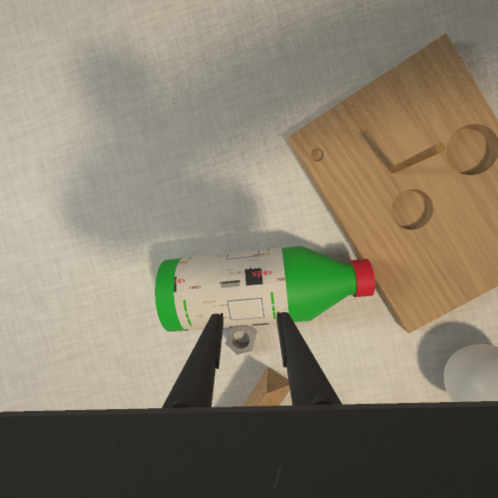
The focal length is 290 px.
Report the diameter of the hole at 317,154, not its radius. 0.011 m.
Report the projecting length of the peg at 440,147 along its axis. 0.069 m.
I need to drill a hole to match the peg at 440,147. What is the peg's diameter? 0.006 m.
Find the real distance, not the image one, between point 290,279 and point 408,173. 0.135 m.
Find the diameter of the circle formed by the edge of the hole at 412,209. 0.034 m.
